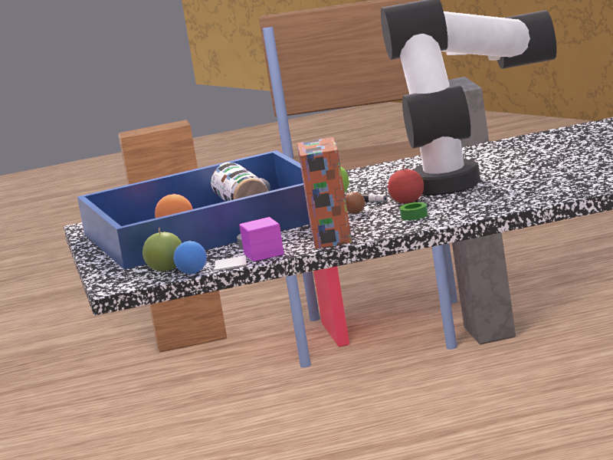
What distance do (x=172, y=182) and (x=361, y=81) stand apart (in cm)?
180.9

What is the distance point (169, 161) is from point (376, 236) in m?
2.154

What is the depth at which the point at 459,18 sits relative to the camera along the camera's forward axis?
436.7 centimetres

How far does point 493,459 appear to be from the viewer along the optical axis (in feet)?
16.795

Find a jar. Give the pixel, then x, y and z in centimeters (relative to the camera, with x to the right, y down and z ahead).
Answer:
[235,182], at (-13.1, -8.7, 424.1)

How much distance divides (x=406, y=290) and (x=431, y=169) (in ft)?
7.230

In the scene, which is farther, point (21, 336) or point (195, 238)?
point (21, 336)

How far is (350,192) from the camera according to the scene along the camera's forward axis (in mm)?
4344

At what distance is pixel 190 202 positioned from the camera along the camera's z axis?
14.403ft

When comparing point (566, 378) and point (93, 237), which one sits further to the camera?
point (566, 378)

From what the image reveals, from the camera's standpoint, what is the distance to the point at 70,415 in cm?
584.7

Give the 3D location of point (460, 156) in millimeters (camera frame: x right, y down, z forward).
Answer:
(283, -136, 4243)

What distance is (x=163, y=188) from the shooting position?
436.7 centimetres

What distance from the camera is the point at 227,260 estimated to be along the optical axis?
401.2cm

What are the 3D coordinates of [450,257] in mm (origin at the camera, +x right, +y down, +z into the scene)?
(388, 76, 6219)

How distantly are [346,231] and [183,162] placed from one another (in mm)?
2163

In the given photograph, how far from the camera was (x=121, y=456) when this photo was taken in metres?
5.505

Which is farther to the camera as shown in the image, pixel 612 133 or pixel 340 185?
pixel 612 133
